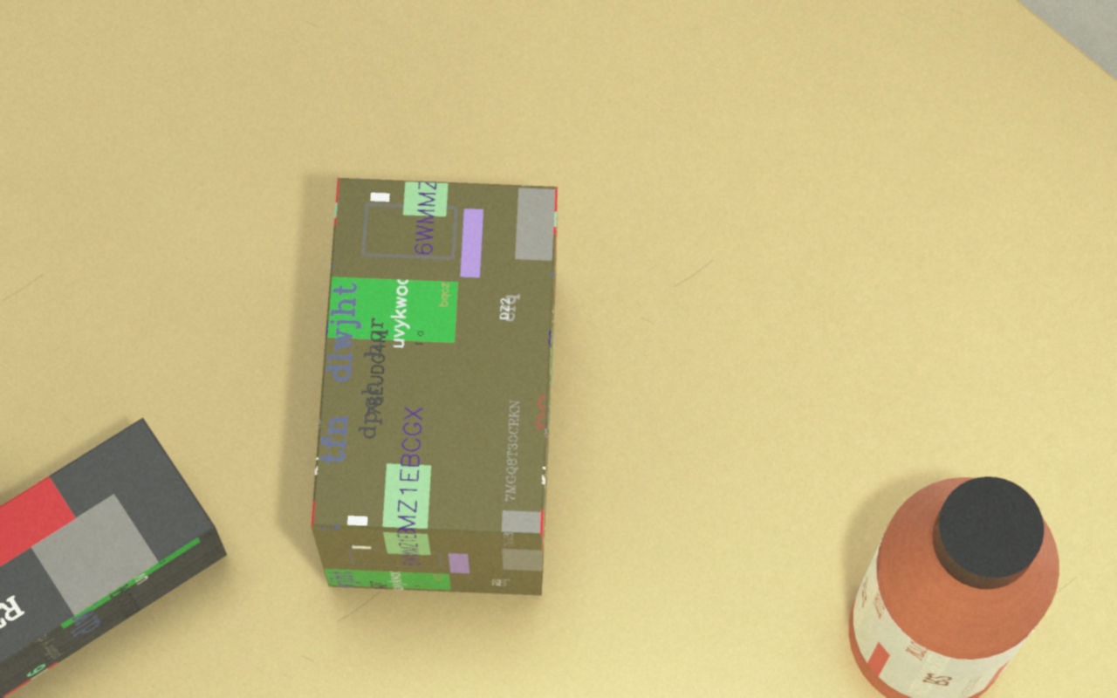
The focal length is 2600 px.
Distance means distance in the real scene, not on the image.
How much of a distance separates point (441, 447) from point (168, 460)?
0.10 metres

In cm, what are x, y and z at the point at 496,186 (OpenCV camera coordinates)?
(-2.0, -5.2, 83.2)

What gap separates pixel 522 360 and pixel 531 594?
9.1cm

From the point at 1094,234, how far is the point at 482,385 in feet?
0.78

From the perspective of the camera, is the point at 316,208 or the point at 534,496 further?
the point at 316,208

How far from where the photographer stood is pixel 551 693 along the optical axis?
2.793ft

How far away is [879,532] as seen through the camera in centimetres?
87.1

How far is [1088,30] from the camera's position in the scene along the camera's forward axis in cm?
104.7

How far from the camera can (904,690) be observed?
0.83m

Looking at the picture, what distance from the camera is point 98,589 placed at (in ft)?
2.71

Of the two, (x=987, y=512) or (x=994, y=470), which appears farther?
(x=994, y=470)

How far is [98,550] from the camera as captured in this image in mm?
829

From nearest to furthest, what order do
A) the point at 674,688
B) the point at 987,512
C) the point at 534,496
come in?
the point at 987,512
the point at 534,496
the point at 674,688

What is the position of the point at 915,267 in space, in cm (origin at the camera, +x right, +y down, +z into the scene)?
(12.4, -2.8, 90.3)

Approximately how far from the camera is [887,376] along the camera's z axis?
35.02 inches

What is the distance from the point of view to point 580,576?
86.5 cm

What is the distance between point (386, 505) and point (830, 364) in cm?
17.9
